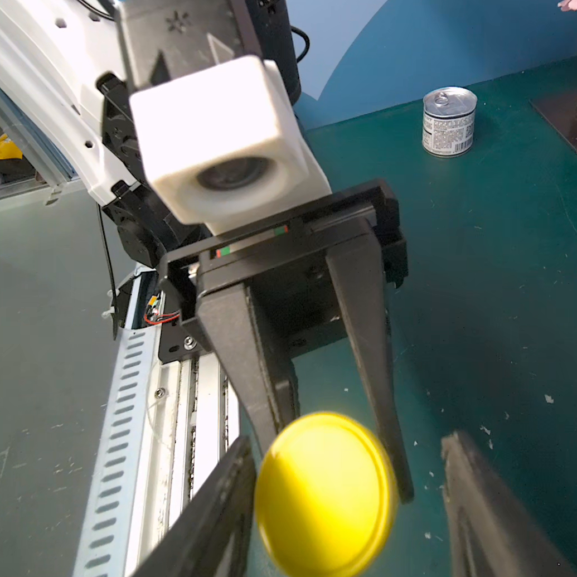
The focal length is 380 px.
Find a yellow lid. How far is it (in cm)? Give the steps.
Pixel: (324, 499)
Edges: (257, 478), (393, 523)
Span in pixels = sqrt((393 - 257)^2 + (523 - 478)^2) = 143 px
Real span: about 3.2 cm
Depth = focal length * real span / span in pixels = 380 * 3.2 / 143 = 8.5 cm
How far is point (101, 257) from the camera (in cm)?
51.7
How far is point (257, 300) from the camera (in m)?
0.161
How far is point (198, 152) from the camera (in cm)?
8.0
